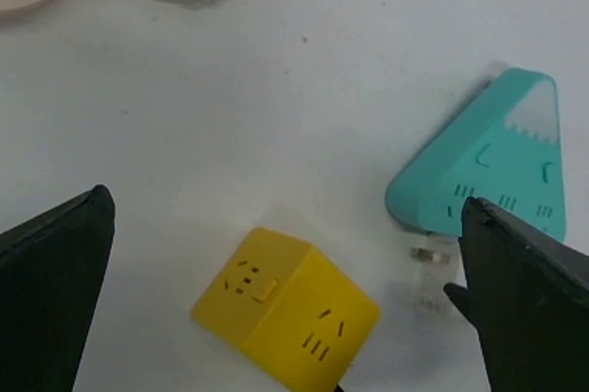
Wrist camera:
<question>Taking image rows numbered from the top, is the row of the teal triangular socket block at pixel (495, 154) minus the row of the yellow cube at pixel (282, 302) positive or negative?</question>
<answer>Negative</answer>
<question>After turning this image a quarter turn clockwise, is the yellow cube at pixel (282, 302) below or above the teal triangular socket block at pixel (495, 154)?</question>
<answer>Above</answer>
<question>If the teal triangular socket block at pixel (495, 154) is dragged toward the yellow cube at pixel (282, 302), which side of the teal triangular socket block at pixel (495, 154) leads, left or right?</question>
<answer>Left</answer>
